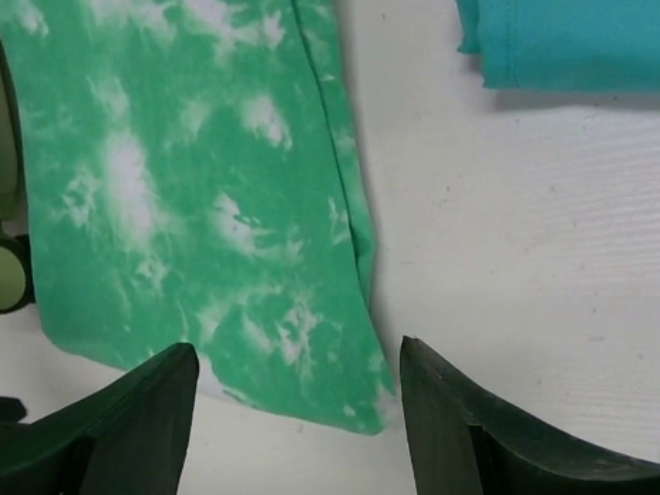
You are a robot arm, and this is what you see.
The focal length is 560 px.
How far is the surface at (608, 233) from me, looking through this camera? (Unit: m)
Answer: 0.263 m
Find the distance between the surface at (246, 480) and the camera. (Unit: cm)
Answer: 38.4 cm
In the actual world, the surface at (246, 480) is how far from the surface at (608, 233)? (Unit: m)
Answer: 0.280 m
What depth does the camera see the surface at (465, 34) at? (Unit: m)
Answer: 0.249 m
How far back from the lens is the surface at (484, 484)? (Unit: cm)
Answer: 7.5 cm
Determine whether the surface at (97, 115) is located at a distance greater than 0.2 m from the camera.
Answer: yes
